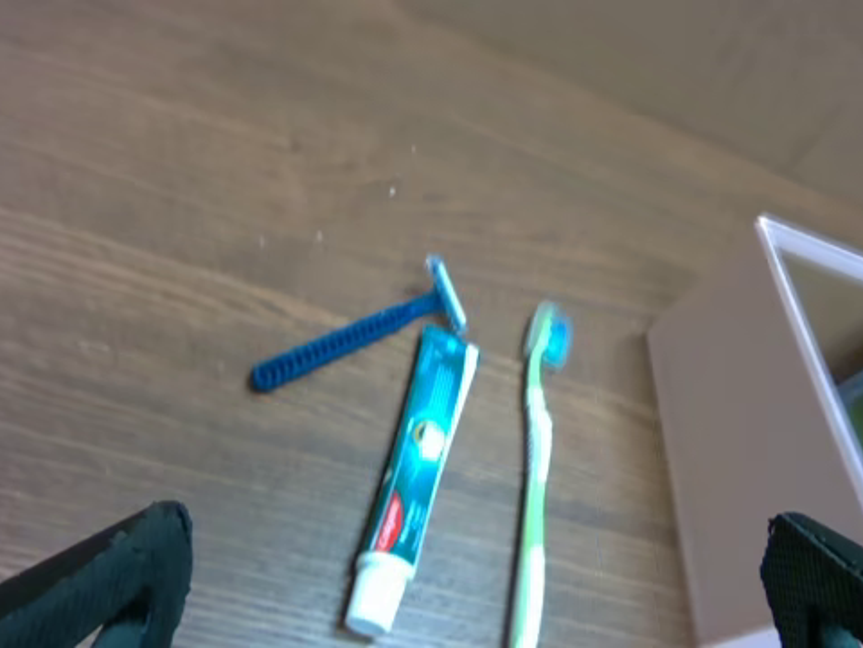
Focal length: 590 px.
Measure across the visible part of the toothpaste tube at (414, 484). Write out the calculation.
True size ≈ 2.1 cm
Edges: (385, 476), (435, 491)
Apparent size = √((435 − 385)² + (491 − 476)²) = 52 px
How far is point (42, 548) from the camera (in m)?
0.191
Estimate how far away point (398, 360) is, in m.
0.291
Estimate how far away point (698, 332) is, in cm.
32.5
